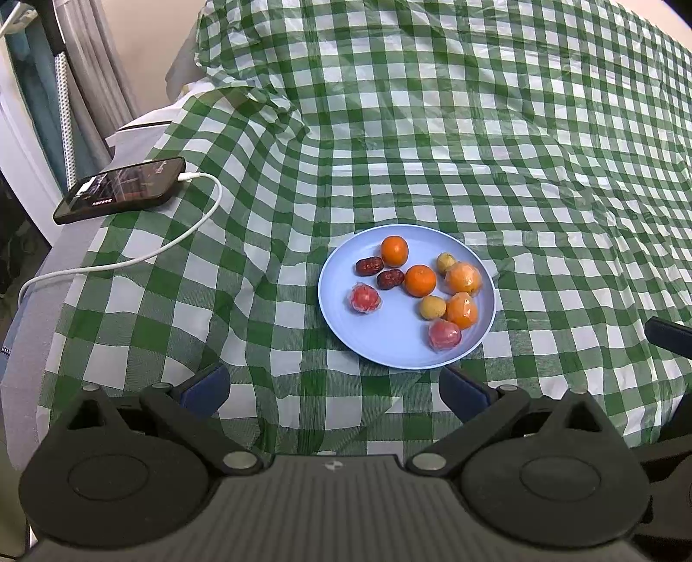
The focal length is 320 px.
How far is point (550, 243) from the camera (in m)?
0.389
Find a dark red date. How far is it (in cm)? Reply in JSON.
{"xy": [392, 278], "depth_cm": 35.6}
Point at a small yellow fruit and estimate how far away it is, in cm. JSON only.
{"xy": [433, 307], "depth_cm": 32.7}
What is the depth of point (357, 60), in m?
0.487
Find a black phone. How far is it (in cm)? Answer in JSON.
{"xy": [140, 186], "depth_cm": 26.5}
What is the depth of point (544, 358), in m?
0.293
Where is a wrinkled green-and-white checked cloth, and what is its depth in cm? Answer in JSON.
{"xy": [530, 131], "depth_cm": 50.0}
